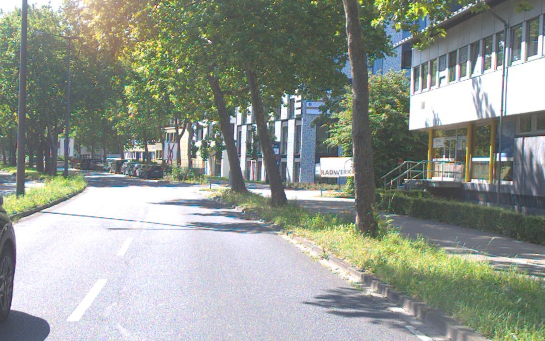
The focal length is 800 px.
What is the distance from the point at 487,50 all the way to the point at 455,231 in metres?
15.6

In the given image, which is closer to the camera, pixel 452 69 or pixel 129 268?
pixel 129 268

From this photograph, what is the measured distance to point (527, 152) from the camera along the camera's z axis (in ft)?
106

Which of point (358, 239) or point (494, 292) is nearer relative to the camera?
point (494, 292)

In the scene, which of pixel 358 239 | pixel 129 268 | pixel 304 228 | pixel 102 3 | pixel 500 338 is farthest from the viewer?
pixel 102 3

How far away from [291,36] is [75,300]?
18.1 meters

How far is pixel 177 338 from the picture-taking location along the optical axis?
24.3ft

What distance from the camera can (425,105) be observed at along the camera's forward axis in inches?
1742

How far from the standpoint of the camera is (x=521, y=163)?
3285 cm

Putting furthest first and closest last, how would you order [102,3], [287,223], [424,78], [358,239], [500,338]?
[424,78] > [102,3] > [287,223] > [358,239] > [500,338]

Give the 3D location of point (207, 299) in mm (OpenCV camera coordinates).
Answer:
(-785, 1488, 9694)

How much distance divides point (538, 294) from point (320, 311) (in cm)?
250

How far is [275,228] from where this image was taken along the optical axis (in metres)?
20.8

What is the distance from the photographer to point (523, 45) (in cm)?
3193

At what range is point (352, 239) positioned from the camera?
14.9 metres

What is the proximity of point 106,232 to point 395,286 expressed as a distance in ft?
32.0

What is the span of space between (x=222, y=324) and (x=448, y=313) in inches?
95.0

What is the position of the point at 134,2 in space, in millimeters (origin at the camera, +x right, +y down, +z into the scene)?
(-4468, -5181, 25782)

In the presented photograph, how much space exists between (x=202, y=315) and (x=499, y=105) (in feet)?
90.2

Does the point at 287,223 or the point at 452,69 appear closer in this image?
the point at 287,223

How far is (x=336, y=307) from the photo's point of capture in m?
9.35

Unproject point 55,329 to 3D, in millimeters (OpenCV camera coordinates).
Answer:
(-2076, 1449, 7592)

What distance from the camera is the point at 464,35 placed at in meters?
38.6
